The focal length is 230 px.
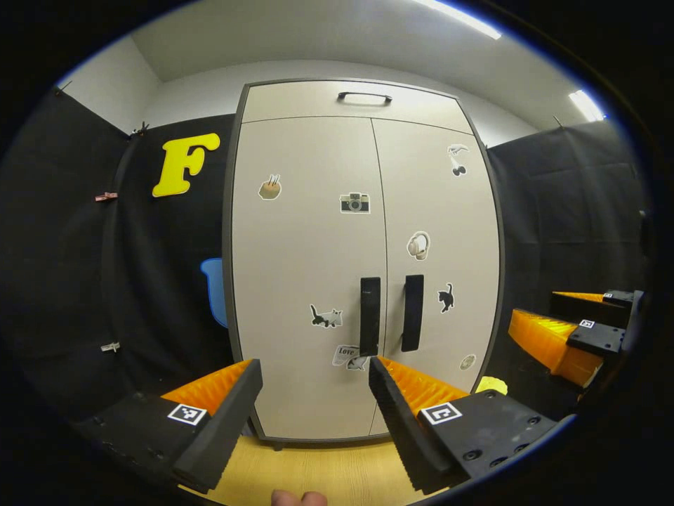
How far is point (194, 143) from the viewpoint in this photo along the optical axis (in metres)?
0.685

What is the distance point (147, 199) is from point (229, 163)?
2.095ft

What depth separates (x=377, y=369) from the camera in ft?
0.430

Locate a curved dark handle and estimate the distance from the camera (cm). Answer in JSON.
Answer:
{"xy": [364, 96], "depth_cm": 36.2}

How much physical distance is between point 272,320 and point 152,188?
2.669ft

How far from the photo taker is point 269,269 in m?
0.338

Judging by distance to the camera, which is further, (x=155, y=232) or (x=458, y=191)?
(x=155, y=232)

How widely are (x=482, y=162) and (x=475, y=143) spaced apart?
55mm

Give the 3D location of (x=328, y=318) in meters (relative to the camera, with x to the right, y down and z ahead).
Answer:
(-0.012, 0.120, 0.346)

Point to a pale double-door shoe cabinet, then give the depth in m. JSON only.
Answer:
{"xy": [302, 281], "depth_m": 0.343}

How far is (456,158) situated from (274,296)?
451 mm

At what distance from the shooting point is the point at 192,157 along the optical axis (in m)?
0.682

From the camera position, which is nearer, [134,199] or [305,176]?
[305,176]

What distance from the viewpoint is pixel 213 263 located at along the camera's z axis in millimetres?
691

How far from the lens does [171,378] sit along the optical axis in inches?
24.70

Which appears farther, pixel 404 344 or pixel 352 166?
pixel 352 166

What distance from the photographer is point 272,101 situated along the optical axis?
347mm

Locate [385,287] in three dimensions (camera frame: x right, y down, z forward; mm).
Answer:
(78, 63, 353)

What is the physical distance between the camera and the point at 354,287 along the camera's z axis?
0.350 metres
